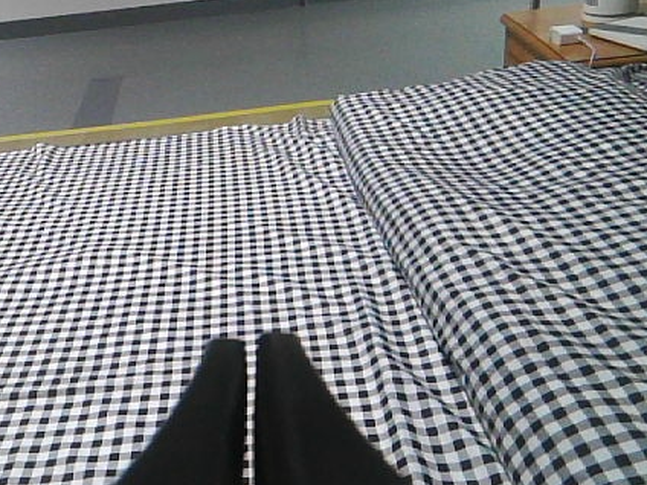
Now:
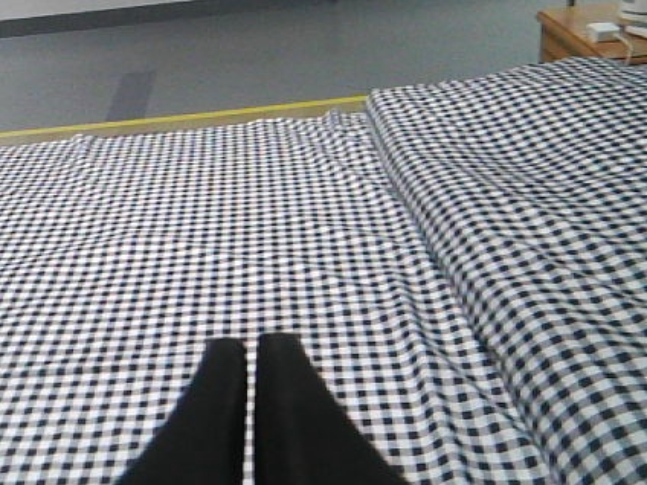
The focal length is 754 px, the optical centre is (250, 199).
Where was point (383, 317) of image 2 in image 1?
[347, 331]
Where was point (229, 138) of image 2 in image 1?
[194, 145]
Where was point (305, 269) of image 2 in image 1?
[269, 281]
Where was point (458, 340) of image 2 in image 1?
[422, 353]
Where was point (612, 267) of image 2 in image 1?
[575, 276]
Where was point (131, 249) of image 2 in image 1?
[92, 263]
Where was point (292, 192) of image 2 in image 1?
[256, 202]
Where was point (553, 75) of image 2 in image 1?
[516, 79]
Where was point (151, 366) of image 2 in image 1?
[109, 388]
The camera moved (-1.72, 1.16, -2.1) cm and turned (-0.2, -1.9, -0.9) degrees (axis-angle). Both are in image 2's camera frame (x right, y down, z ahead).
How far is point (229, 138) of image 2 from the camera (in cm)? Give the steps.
Match in image 1: (194, 145)
Lens distortion: small
Without the rotation = (194, 145) rotated by (0.2, 1.9, 0.9) degrees = (220, 142)
Shift in x = 220 - 229 = -9 px, too small to triangulate
Estimated depth ≈ 144.6 cm
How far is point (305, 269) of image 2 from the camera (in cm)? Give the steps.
Match in image 1: (269, 281)
Lens distortion: small
Without the rotation = (269, 281) rotated by (0.2, 1.9, 0.9) degrees = (293, 279)
Shift in x = 293 - 305 = -12 px
Pixels from centre = 293 - 250 = 43 px
Depth = (focal length × move right - pixels from centre × move ahead) / shift = (754 × (-1.72) - 43 × (-2.1)) / (-12) = (-1296.88 - (-90.3)) / (-12) = -1206.58 / (-12) = 100.5 cm
